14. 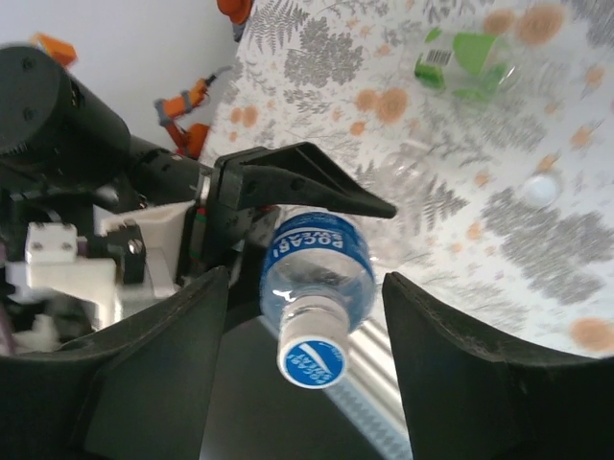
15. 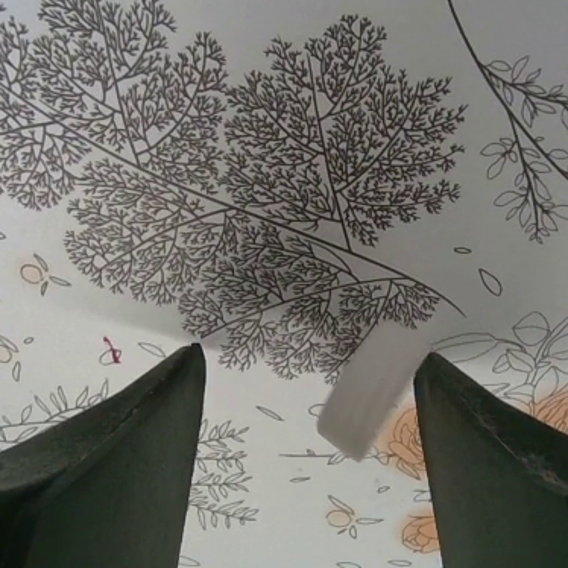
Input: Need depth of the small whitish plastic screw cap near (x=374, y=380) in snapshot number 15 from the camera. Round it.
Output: 16 cm
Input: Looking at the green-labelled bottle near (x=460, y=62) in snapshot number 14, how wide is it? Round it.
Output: 7 cm
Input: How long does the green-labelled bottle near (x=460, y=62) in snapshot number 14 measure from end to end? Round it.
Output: 10 cm
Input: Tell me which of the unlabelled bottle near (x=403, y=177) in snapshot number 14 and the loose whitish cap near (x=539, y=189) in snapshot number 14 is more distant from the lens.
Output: The unlabelled bottle
